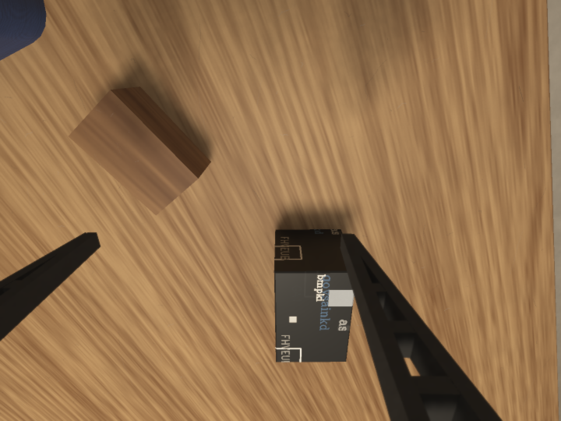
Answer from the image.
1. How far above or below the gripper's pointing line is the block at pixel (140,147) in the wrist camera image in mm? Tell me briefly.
Roughly 20 millimeters up.
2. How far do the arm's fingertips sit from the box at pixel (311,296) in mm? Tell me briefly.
About 85 millimeters from the box at pixel (311,296).
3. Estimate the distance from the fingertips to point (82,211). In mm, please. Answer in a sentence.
Point (82,211) is 147 millimeters away.
